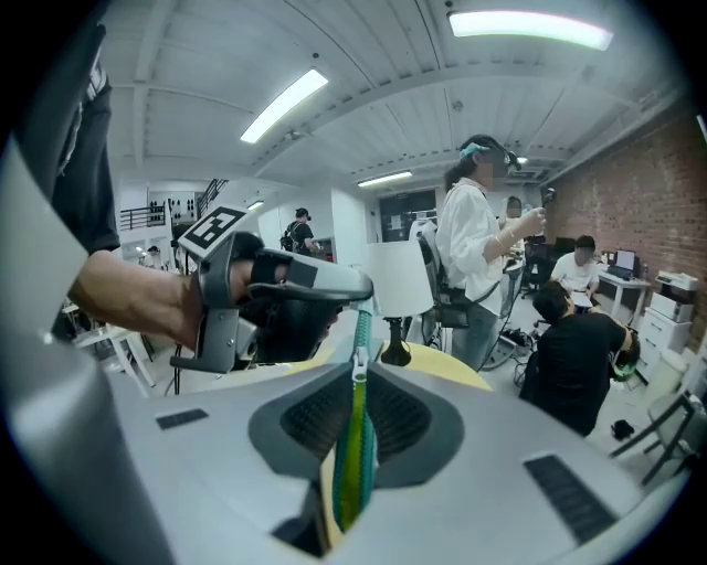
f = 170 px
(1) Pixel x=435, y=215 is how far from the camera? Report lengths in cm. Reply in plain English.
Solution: The camera is 445 cm from pixel x=435, y=215.
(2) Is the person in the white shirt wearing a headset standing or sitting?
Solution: The person is standing.
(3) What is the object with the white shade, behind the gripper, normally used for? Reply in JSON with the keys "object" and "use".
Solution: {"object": "lamp", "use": "giving light"}
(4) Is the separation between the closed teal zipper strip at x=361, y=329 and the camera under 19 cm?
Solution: yes
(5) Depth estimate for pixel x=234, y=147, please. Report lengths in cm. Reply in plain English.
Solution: That's 189 cm.
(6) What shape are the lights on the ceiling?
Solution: Long and rectangular
